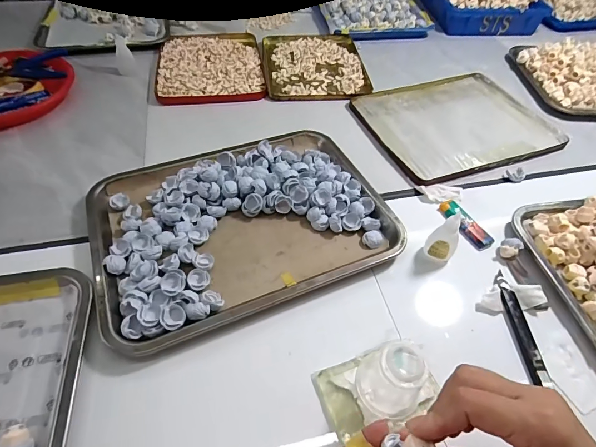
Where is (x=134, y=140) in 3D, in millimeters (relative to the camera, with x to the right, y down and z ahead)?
(-258, -131, 561)

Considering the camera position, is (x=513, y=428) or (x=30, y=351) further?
(x=30, y=351)

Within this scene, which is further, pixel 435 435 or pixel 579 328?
pixel 579 328

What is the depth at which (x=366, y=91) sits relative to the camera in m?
0.661

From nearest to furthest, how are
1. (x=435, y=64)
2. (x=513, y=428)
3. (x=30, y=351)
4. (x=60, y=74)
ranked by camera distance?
(x=513, y=428) < (x=30, y=351) < (x=60, y=74) < (x=435, y=64)

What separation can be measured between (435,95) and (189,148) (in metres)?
0.453

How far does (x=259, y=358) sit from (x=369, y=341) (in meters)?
0.120

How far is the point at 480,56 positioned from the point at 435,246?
23.11 inches

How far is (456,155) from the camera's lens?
55.8 centimetres

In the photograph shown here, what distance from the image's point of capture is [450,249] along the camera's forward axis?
425mm

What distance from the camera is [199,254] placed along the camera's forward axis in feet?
1.341

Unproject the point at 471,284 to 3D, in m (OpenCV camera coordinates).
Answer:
(0.204, 0.071, 0.417)

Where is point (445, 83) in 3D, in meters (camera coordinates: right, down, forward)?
(0.284, -0.270, 0.684)

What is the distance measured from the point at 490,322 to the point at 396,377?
16.9 centimetres

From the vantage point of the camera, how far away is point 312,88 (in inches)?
26.07

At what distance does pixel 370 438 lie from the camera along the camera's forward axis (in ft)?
0.775

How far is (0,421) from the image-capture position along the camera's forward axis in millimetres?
308

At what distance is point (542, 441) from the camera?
0.603 feet

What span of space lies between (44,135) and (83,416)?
44.5cm

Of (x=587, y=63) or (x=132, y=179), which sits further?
(x=587, y=63)

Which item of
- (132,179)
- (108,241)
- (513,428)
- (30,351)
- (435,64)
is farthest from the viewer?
(435,64)

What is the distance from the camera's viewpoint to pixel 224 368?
0.377 meters

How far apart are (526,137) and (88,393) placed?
2.269ft
